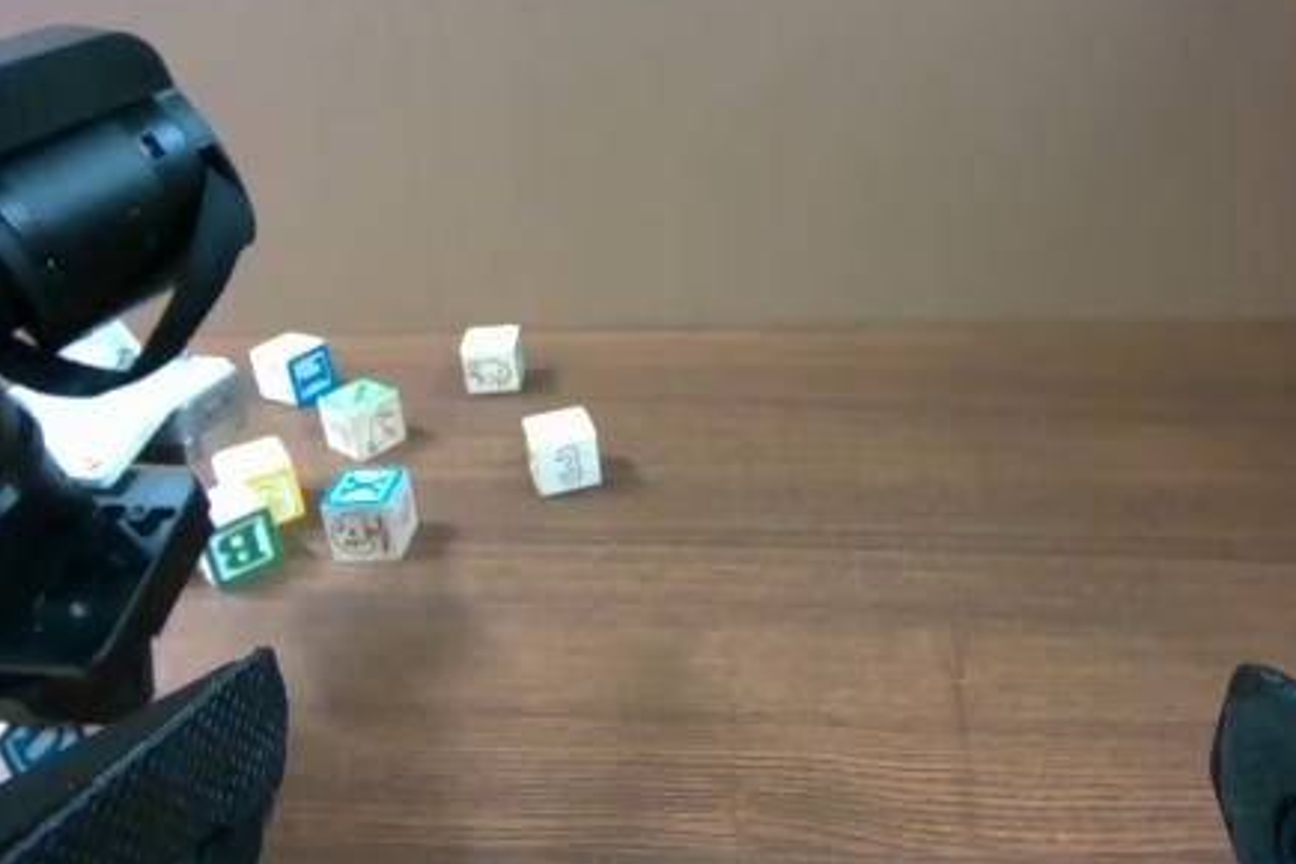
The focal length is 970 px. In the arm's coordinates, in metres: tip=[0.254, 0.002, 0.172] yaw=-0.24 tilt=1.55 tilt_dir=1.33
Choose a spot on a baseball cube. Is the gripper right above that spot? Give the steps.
Baseball cube: at (373, 496)
Where the gripper would land: below the picture
Error right in the picture ≈ -0.166 m
Error up in the picture ≈ 0.273 m
Picture right, in the arm's axes = (cos(yaw), sin(yaw)) = (cos(-0.24), sin(-0.24)) = (0.971, -0.238)
Picture up, in the arm's axes = (-sin(yaw), cos(yaw)) = (0.238, 0.971)
Move = error right * picture right + error up * picture up = -0.166 * (0.971, -0.238) + 0.273 * (0.238, 0.971) = (-0.096, 0.305) m
Target = tip + move = (0.254, 0.002) + (-0.096, 0.305) = (0.158, 0.307) m
Length of the move = sqrt((-0.096)^2 + 0.305^2) = 0.320 m
Lined up (within 0.02 m)? 0.320 >= 0.02, so no
